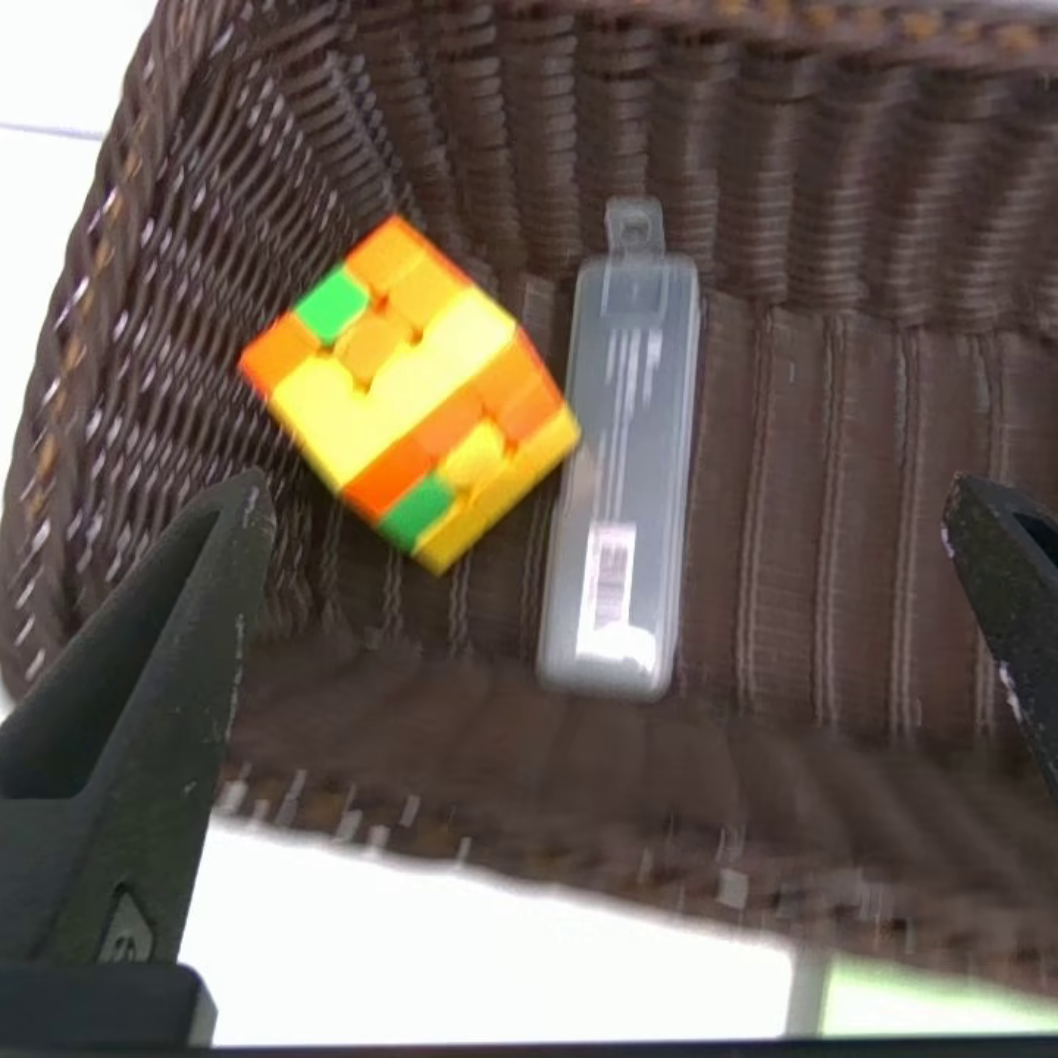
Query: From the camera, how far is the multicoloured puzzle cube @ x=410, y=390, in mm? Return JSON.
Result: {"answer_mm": 228}
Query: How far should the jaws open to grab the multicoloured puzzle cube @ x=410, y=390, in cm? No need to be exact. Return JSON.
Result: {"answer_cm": 8}
